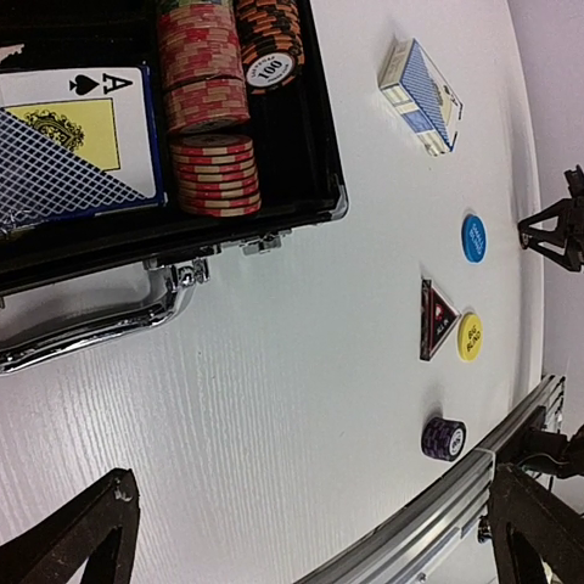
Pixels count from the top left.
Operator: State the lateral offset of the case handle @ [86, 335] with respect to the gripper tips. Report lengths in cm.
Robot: left 10 centimetres
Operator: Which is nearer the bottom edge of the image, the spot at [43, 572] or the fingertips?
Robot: the spot at [43, 572]
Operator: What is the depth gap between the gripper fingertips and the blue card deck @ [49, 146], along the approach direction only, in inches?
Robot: around 3 inches
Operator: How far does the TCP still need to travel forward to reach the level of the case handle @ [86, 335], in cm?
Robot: around 7 centimetres
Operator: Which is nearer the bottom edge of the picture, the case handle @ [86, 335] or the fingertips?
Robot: the fingertips
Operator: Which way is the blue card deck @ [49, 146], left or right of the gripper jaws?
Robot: left
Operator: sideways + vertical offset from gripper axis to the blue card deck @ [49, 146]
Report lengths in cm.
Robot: left 10 centimetres, up 8 centimetres
